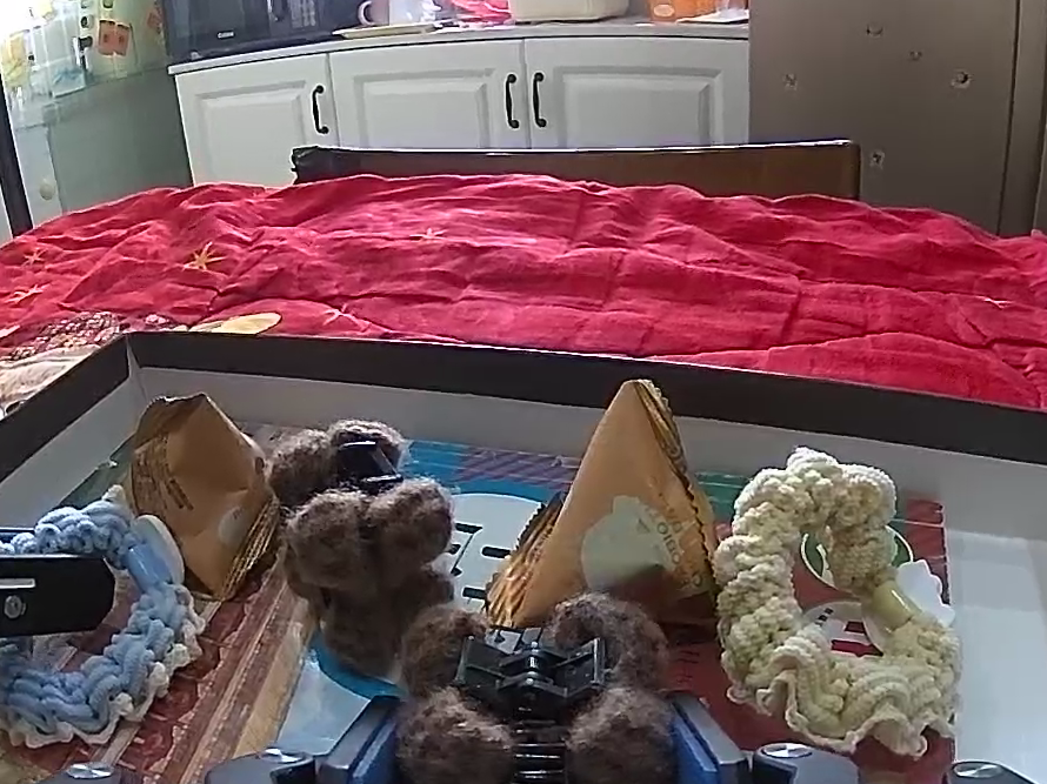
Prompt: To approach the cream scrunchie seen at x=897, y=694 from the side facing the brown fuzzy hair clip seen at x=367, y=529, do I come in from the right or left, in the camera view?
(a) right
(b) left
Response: (b)

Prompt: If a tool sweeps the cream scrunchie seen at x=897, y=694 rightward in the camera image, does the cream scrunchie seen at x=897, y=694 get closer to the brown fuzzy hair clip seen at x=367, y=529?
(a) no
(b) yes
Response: (a)

